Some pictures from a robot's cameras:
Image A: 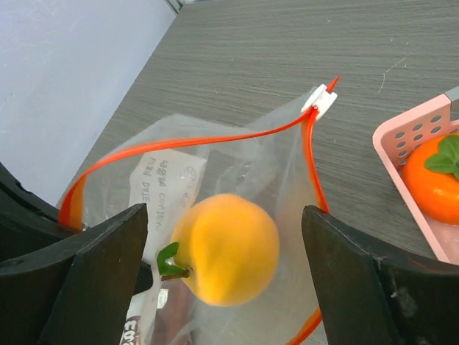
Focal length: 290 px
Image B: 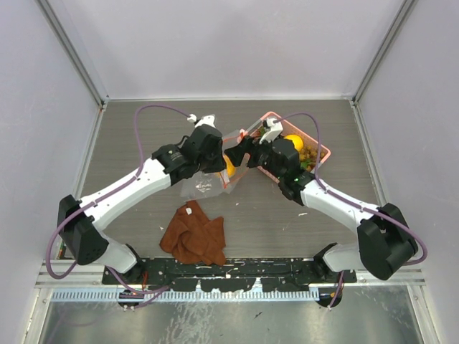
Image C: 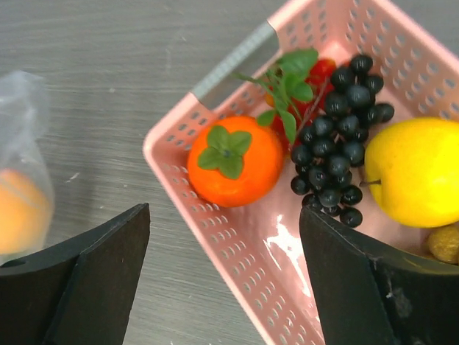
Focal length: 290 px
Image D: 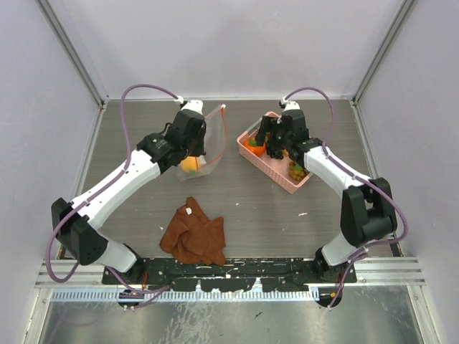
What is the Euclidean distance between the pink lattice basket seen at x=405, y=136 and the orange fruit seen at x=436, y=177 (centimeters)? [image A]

I get 4.3 centimeters.

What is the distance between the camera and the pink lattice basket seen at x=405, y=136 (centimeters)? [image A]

Its depth is about 25.2 centimeters.

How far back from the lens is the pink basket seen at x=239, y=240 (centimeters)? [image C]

Maybe 26.6 centimeters.

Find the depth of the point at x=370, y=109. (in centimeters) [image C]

Depth: 23.3 centimeters.

